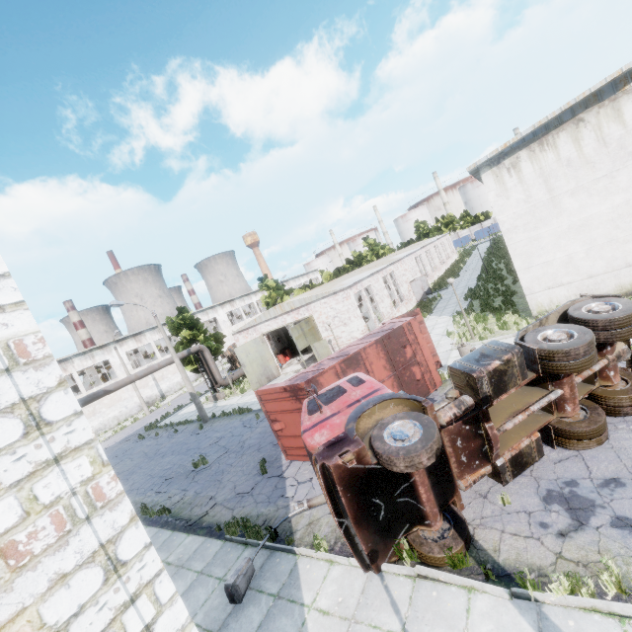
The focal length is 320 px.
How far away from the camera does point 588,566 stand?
5.12 metres

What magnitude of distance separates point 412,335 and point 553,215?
28.7 feet

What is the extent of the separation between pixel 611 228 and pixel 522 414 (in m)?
11.7

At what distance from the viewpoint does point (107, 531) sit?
2.52m

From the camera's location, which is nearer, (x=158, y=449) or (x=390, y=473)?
(x=390, y=473)

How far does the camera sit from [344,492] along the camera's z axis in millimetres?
5953

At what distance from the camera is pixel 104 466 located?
263cm

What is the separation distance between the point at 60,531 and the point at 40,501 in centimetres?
27

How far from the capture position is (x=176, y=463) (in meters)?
17.6

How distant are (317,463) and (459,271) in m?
40.3

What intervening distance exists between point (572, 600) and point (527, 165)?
614 inches

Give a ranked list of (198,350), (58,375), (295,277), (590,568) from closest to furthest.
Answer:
(58,375), (590,568), (198,350), (295,277)

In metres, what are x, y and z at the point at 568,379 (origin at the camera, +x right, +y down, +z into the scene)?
(5.80, 1.47, 7.27)

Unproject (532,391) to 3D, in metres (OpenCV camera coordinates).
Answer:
(5.23, 1.82, 7.62)

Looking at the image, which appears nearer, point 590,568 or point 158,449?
point 590,568

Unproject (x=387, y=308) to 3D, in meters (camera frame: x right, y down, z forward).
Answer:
(6.05, -0.63, 26.69)

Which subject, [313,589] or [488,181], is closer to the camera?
[313,589]

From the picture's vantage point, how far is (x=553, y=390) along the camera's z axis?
24.4 feet

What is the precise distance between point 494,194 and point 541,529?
14094mm

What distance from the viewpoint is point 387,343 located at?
12.2 meters

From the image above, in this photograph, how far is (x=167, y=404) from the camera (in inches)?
1463

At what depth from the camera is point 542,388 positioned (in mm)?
7586

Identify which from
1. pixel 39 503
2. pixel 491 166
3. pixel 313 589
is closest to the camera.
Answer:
pixel 39 503
